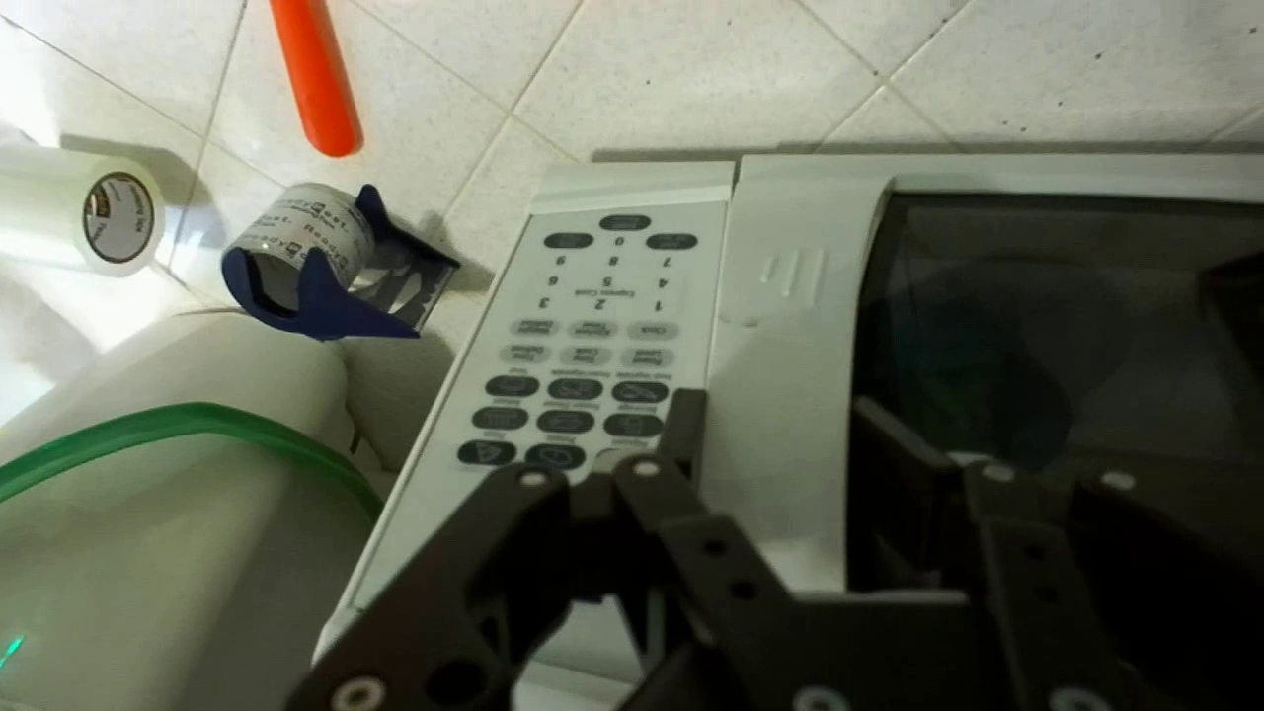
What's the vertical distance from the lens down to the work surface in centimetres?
roughly 28.7 centimeters
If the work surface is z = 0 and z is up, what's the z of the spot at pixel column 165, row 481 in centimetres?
roughly 12.2 centimeters
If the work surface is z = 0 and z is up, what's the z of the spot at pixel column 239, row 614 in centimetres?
roughly 15.7 centimeters
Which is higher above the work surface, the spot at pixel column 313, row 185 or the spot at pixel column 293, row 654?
the spot at pixel column 293, row 654
